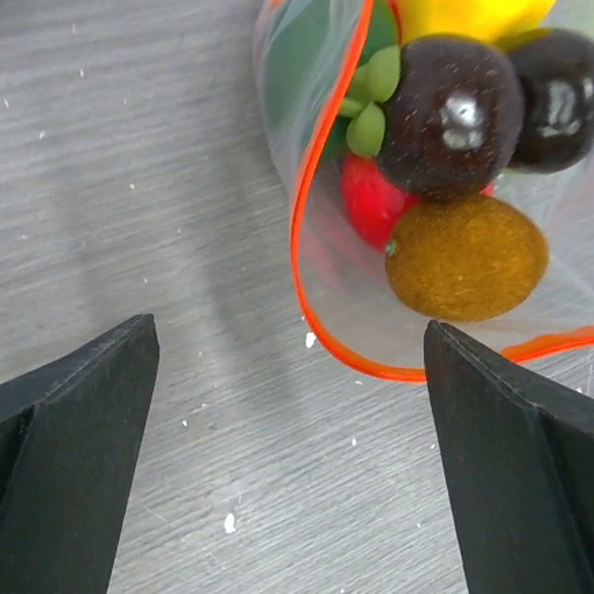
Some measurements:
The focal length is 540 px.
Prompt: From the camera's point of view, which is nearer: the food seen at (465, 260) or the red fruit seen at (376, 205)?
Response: food

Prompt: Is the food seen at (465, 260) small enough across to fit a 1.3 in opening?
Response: no

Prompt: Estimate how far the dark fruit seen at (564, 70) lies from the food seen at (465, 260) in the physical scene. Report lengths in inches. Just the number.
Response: 3.6

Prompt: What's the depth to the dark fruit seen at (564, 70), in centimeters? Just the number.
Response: 22.2

